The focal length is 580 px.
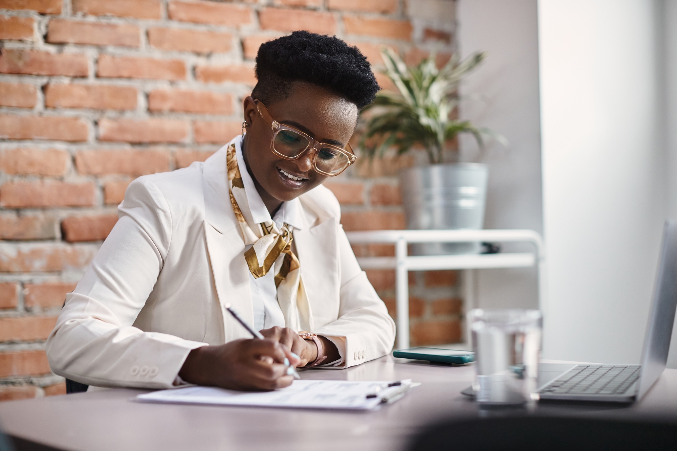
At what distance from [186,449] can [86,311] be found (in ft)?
1.72

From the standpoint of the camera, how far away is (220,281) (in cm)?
121

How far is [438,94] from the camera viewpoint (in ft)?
7.09

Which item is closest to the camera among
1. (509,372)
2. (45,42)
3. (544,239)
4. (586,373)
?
(509,372)

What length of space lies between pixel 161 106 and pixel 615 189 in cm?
171

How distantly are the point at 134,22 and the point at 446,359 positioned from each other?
4.97ft

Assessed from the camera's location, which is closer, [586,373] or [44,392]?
[586,373]

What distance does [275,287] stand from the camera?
1.38m

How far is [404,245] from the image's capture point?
74.9 inches

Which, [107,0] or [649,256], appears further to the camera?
[649,256]

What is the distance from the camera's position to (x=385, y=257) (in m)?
2.21

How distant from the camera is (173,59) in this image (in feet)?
6.46

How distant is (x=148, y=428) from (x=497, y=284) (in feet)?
6.19

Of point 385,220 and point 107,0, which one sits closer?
point 107,0

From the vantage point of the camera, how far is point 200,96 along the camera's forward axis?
2002 mm

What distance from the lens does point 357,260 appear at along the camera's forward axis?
2.13 m

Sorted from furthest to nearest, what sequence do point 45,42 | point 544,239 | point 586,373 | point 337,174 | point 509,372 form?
point 544,239 → point 45,42 → point 337,174 → point 586,373 → point 509,372

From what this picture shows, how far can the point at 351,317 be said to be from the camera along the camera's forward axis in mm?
1365

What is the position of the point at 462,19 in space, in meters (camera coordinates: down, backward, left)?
(-0.87, -2.46, -0.52)

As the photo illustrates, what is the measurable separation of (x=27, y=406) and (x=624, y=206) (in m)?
2.15

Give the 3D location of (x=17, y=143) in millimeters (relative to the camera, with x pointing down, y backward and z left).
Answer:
(-250, -1769, 977)

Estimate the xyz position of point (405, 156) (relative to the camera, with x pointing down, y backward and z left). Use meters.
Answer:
(-0.29, -2.39, -0.27)

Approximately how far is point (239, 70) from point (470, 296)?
4.23ft
